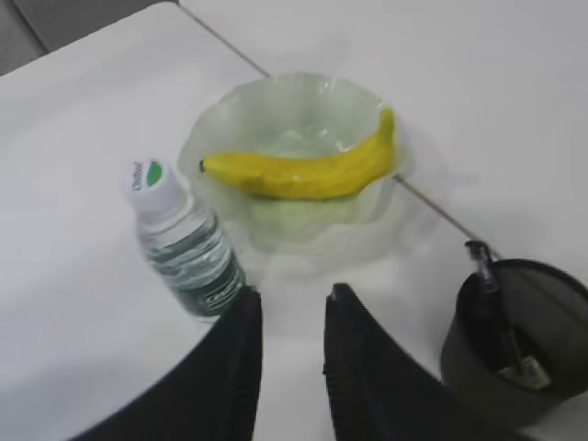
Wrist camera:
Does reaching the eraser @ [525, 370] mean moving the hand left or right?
right
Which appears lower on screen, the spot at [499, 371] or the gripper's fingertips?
the spot at [499, 371]
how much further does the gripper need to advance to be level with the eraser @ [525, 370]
14.3cm
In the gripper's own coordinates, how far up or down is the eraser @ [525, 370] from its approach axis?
down 17.1cm
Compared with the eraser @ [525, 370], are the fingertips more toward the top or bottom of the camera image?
top
